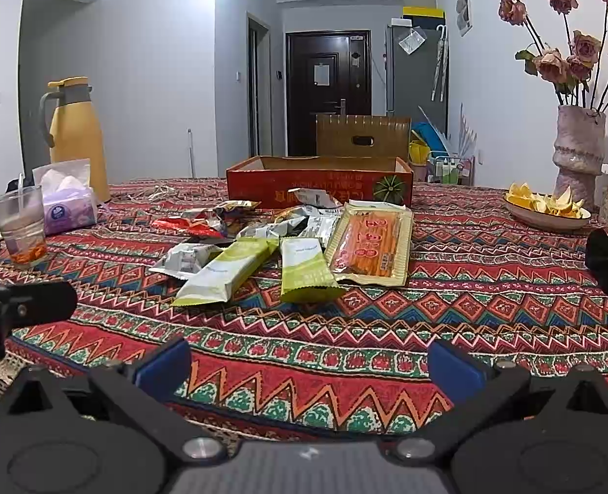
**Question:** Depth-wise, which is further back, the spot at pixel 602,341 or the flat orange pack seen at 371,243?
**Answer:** The flat orange pack seen at 371,243.

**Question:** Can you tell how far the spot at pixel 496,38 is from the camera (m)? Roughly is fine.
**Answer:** Roughly 1.45 metres.

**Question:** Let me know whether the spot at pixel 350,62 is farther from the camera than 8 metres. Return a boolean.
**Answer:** False

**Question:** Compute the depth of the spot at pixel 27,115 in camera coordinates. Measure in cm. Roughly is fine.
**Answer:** Roughly 326 centimetres.

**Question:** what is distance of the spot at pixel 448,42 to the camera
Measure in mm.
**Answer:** Roughly 2660 millimetres.

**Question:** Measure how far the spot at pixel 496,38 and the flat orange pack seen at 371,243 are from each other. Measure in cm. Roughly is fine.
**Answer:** Roughly 175 centimetres.

